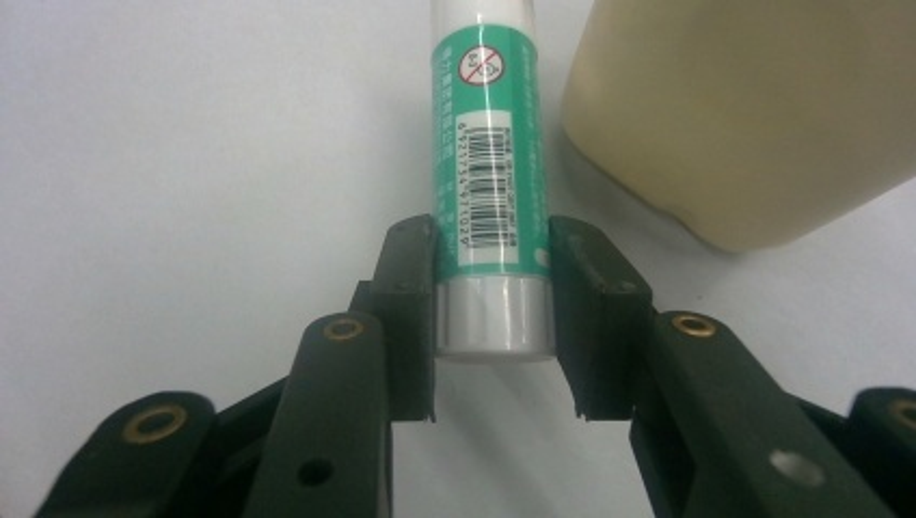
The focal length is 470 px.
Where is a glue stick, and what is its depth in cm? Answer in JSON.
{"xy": [493, 309], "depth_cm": 9.1}
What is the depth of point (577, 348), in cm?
8.3
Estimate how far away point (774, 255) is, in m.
0.15
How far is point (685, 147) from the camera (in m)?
0.12
